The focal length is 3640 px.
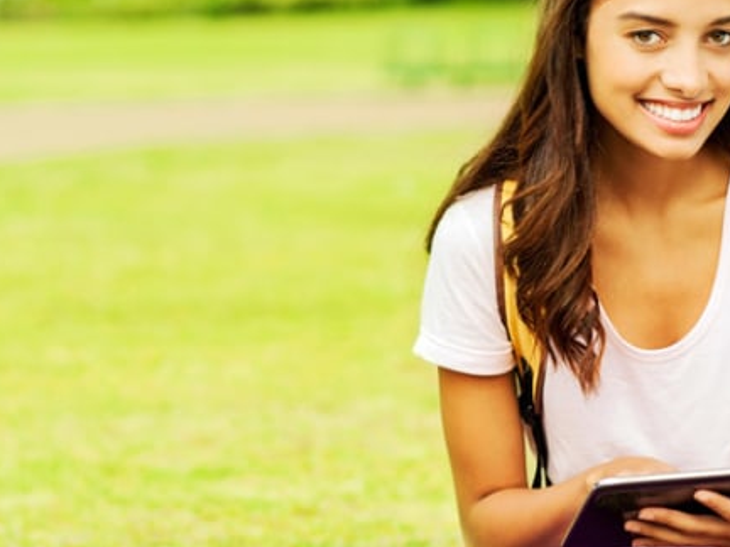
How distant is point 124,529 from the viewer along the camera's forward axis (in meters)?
9.46

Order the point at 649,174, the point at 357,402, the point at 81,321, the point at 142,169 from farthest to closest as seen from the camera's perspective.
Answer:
the point at 142,169 → the point at 81,321 → the point at 357,402 → the point at 649,174

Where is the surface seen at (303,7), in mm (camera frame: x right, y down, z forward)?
(-1226, -5296, 72580)

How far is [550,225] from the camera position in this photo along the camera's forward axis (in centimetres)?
580

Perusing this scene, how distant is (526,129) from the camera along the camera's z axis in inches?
236

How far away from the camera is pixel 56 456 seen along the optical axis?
10.9 m

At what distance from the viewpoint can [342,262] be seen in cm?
1800

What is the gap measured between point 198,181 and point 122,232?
14.4 ft

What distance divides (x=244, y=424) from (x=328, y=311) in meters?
3.89

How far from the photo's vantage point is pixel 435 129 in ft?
100.0

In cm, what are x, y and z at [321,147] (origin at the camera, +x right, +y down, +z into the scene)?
(-33, -97, 2799)

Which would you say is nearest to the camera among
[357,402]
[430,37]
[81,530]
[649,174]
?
[649,174]

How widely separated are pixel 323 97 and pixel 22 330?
22.4 meters

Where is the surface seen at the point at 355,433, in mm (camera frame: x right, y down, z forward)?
(-29, 502, 11461)

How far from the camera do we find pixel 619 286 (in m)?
5.99

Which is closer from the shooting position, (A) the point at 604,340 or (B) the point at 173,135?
(A) the point at 604,340

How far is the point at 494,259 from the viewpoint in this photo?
589 centimetres

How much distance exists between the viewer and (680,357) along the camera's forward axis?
5819 mm

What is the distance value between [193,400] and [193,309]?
3.30m

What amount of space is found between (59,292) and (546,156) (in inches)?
416

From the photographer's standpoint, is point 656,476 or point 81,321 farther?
point 81,321

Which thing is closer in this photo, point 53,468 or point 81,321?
point 53,468

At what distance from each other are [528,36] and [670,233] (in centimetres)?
63
